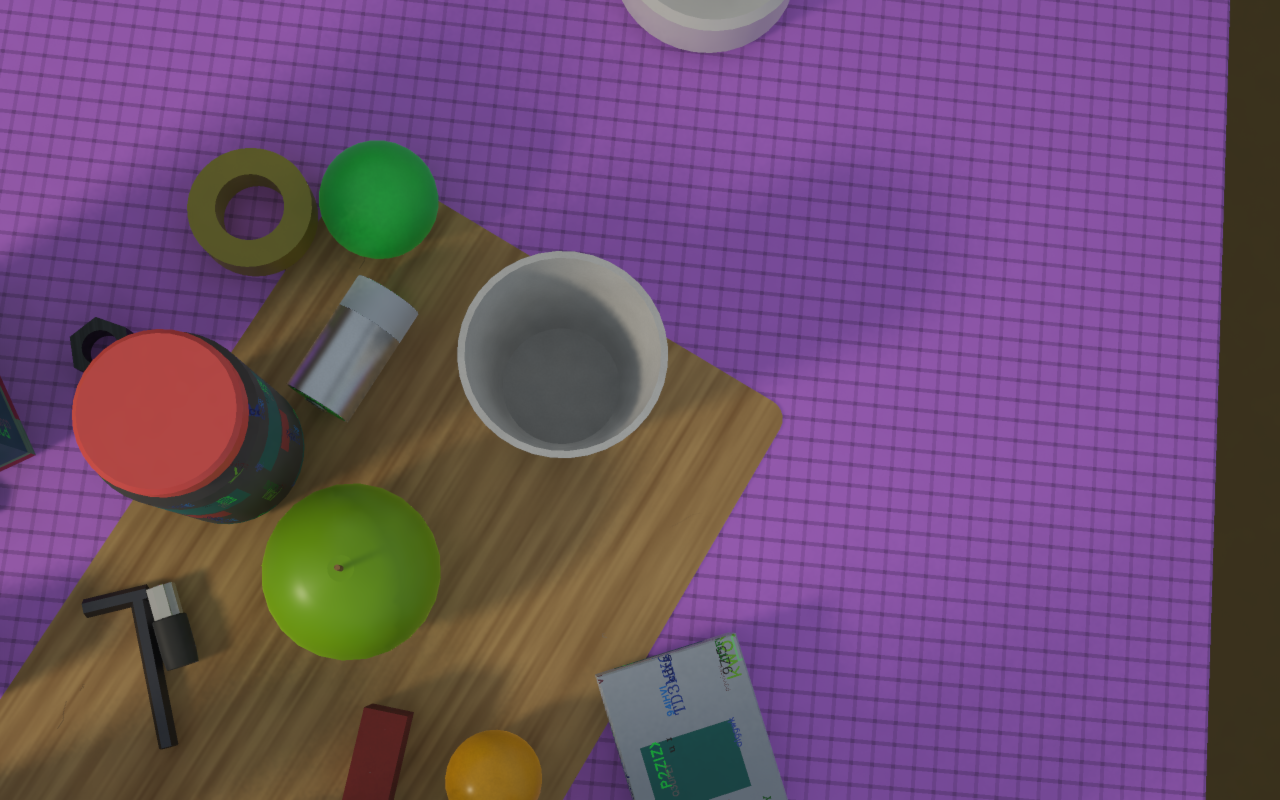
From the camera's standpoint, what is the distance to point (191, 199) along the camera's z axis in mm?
673

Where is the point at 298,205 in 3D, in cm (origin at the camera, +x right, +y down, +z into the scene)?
(-16.1, -9.2, 67.6)

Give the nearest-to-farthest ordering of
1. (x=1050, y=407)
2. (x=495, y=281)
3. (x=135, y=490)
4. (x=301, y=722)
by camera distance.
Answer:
1. (x=135, y=490)
2. (x=495, y=281)
3. (x=301, y=722)
4. (x=1050, y=407)

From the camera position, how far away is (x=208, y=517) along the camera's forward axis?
0.622 metres

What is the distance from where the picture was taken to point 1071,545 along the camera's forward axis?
694mm

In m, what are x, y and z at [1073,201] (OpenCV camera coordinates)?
(0.218, -0.100, 0.721)

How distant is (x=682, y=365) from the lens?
2.281 ft

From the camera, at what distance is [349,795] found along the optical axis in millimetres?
625

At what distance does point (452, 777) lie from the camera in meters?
0.626

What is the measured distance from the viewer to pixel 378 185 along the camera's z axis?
643 millimetres

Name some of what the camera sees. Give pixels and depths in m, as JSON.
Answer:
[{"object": "plug", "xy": [172, 627], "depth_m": 0.648}, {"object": "cup", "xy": [562, 354], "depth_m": 0.688}]

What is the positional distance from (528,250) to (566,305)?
5.3cm

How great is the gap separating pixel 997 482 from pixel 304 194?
0.359 meters

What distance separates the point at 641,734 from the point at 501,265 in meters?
0.232

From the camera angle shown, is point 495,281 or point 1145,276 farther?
point 1145,276

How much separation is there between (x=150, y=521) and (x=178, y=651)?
0.209 feet

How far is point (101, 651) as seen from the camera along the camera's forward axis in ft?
2.158

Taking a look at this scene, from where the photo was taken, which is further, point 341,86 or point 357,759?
point 341,86
